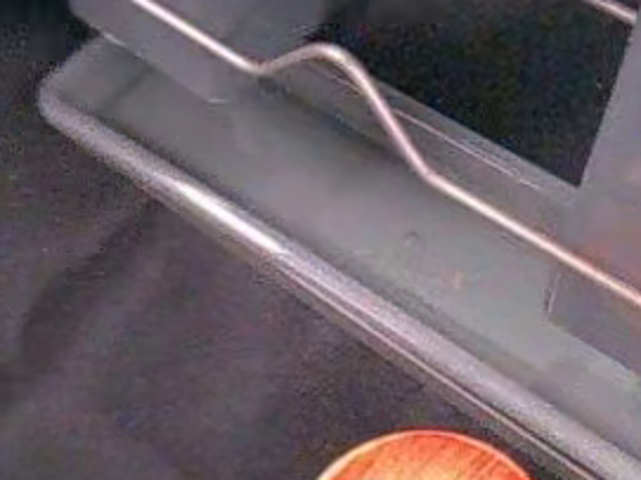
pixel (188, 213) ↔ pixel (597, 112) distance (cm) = 13.1
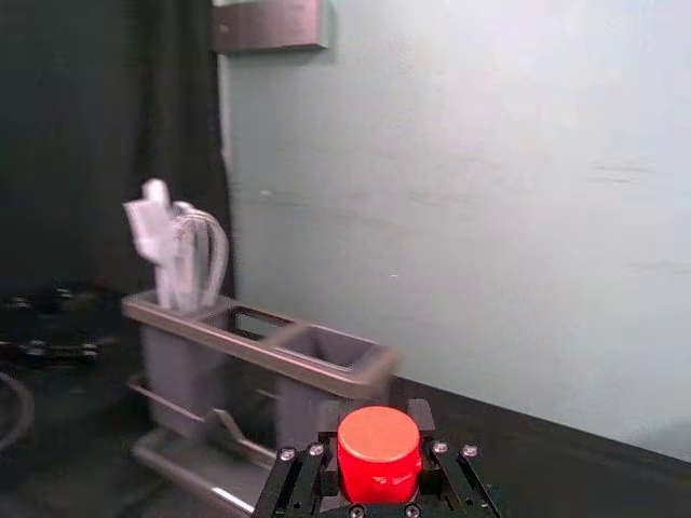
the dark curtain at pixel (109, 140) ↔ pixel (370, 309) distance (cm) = 61.5
